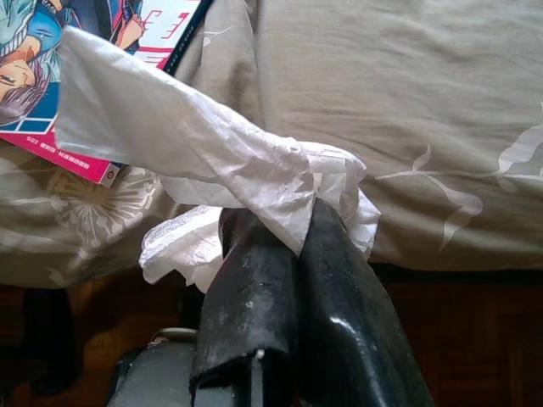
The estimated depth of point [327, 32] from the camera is 229 millimeters.
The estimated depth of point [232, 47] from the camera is 215 millimeters.
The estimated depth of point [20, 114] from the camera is 194 millimeters.
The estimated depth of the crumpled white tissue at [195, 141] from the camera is 65 millimeters.
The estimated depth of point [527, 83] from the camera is 243 millimeters.
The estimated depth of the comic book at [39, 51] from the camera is 196 millimeters.
